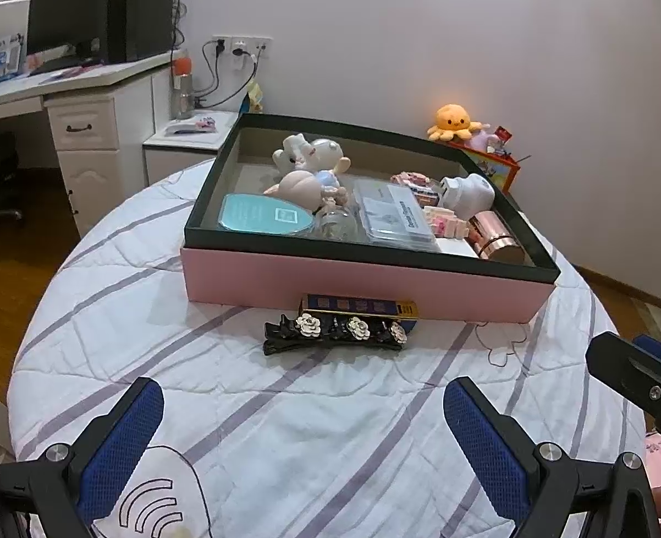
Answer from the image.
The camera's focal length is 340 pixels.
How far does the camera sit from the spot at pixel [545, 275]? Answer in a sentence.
The camera sees the spot at pixel [545, 275] at a depth of 22.8 centimetres.
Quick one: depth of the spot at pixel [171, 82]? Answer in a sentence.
The range from the camera to the spot at pixel [171, 82] is 108.6 centimetres.
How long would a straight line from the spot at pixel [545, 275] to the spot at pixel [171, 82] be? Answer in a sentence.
The actual distance between the spot at pixel [545, 275] and the spot at pixel [171, 82] is close to 137.9 centimetres.
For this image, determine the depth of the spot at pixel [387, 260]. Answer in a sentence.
The camera sees the spot at pixel [387, 260] at a depth of 20.6 centimetres.
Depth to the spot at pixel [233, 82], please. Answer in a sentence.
From the viewpoint of this photo, the spot at pixel [233, 82] is 121.1 centimetres away.
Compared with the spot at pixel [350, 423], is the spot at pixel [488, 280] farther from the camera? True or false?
true
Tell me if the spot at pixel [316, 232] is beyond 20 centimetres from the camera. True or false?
true
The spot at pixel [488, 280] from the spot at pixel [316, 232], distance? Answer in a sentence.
The spot at pixel [488, 280] and the spot at pixel [316, 232] are 13.1 centimetres apart.
